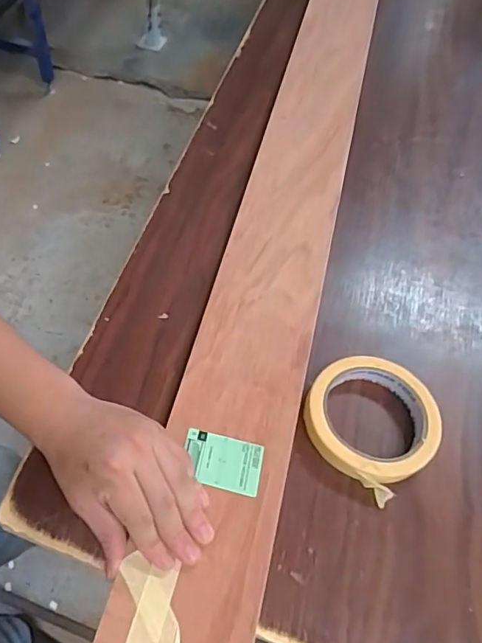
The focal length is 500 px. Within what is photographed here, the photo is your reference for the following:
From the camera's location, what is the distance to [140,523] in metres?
0.328

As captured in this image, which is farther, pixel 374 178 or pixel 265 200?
pixel 374 178

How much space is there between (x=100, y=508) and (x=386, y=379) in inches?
10.17

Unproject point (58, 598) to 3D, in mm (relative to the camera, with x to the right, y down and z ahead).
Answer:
(-424, 640, 1108)

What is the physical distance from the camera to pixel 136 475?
12.88 inches

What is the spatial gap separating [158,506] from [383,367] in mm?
222

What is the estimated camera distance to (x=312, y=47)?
0.715 metres

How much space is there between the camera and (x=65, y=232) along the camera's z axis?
1719 mm

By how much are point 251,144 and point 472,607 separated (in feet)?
1.595

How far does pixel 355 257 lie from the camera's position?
0.534 meters

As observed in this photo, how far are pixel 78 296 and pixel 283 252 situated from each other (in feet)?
3.992

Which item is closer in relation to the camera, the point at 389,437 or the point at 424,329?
the point at 389,437

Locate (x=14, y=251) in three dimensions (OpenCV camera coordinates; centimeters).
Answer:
(-80.4, -25.0, 166.8)

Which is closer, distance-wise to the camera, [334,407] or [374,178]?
[334,407]

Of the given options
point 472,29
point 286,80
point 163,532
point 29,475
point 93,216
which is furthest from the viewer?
point 93,216

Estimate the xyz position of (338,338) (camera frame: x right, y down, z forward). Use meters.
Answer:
(0.088, 0.015, 0.490)

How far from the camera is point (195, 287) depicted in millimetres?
475

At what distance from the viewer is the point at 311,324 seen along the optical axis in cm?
46.0

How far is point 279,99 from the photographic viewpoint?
635mm

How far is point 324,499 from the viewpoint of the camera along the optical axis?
15.81 inches

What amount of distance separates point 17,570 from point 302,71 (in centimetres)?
119.3

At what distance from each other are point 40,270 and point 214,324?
4.381ft

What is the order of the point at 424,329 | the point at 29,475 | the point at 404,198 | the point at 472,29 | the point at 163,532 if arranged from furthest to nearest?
the point at 472,29 > the point at 404,198 > the point at 424,329 > the point at 29,475 > the point at 163,532
